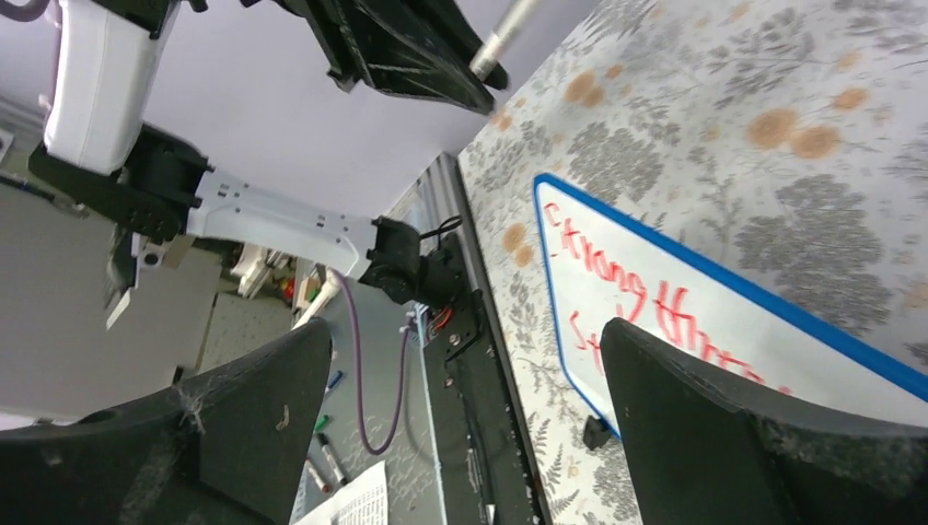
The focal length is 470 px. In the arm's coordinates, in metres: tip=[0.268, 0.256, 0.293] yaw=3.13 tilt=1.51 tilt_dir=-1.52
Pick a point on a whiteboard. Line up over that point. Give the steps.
Whiteboard: pixel (623, 272)
Spot straight below the gripper: (791, 461)
Gap right in the picture ~ -0.008 m
Gap up in the picture ~ 0.083 m
Picture right, in the arm's axes = (cos(yaw), sin(yaw)) = (cos(3.13), sin(3.13)) = (-1.000, 0.012)
Picture up, in the arm's axes = (-sin(yaw), cos(yaw)) = (-0.012, -1.000)
Move = gap right * picture right + gap up * picture up = -0.008 * (-1.000, 0.012) + 0.083 * (-0.012, -1.000) = (0.007, -0.083) m
Goal = tip + move = (0.268, 0.256) + (0.007, -0.083) = (0.275, 0.173) m
Distance to move = sqrt(0.007**2 + (-0.083)**2) = 0.083 m
Lined up before moving (within 0.02 m)? 0.083 >= 0.02, so no
